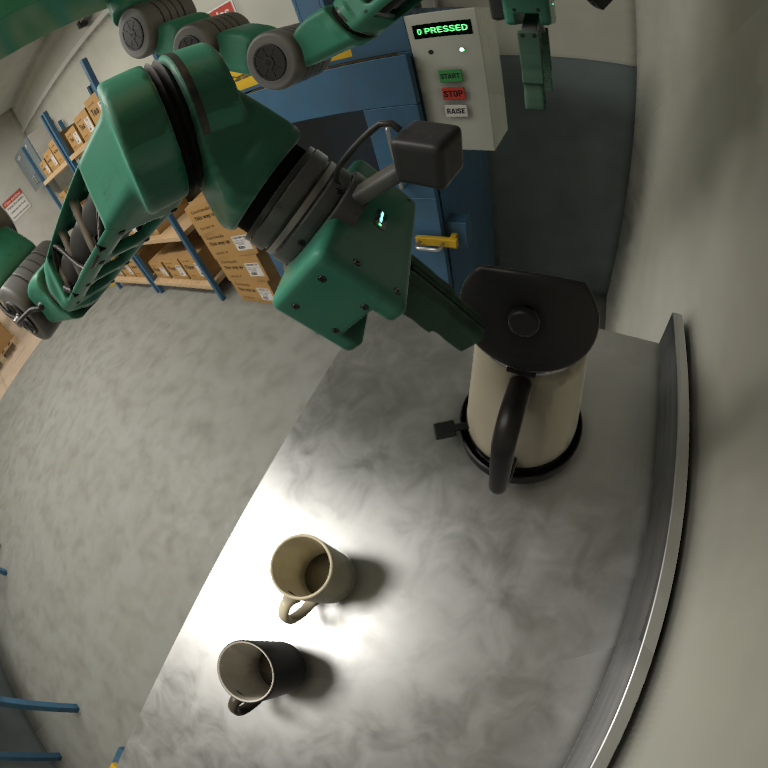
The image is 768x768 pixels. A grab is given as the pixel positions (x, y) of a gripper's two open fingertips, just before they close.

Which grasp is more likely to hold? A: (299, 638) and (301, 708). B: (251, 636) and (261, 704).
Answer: B

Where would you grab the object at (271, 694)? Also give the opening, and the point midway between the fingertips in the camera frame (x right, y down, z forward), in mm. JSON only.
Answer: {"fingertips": [[251, 636], [267, 704]], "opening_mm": 90, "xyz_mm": [-149, 341, 342]}

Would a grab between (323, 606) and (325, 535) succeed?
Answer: Yes

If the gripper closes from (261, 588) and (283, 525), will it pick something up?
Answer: No

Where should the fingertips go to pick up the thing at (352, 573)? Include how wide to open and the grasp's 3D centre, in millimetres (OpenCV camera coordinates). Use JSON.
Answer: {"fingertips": [[319, 606], [340, 547]], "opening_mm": 90, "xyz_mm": [-73, 260, 461]}

